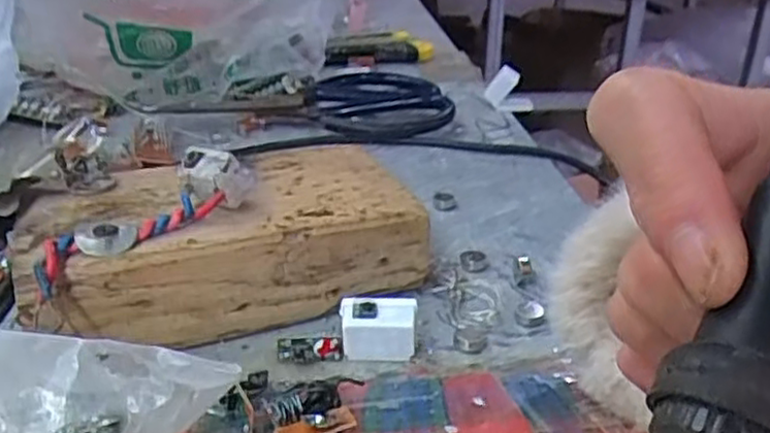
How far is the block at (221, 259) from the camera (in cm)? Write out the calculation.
Endpoints: (10, 275), (429, 221)
Real span ≈ 16.3 cm
Span in pixels = sqrt((429 - 10)^2 + (275 - 221)^2) = 422 px
Focal length ≈ 740 px
Distance = focal length * real span / span in pixels = 740 * 16.3 / 422 = 28.6 cm
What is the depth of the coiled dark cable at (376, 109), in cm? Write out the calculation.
Endpoints: (277, 115), (450, 122)
Real span ≈ 11.6 cm
Span in pixels = sqrt((450 - 277)^2 + (122 - 115)^2) = 173 px
Distance = focal length * real span / span in pixels = 740 * 11.6 / 173 = 49.6 cm
